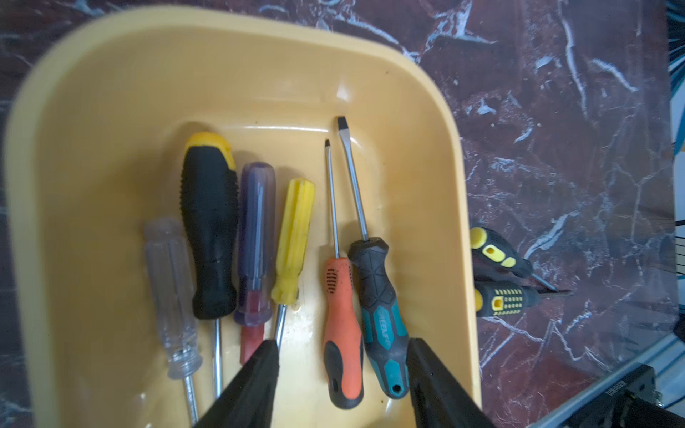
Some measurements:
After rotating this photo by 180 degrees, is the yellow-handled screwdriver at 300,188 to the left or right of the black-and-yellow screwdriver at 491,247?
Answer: right
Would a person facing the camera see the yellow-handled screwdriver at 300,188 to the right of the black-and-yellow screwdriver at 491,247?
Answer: yes
